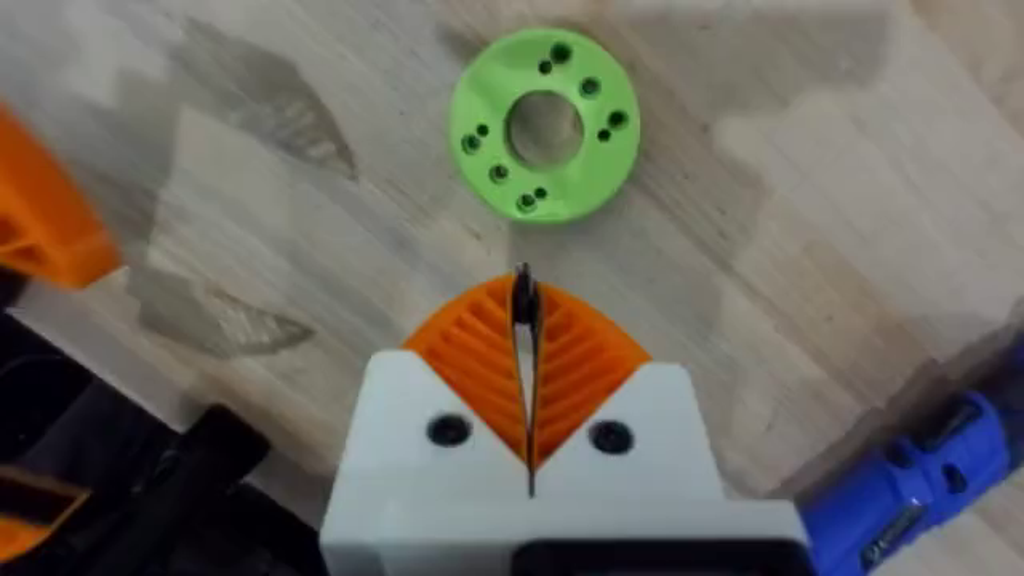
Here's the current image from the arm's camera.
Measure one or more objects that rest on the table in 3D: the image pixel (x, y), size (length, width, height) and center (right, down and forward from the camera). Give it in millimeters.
1. green ring with holes: [572, 64], [91, 89, 19], [17, -80, 290] mm

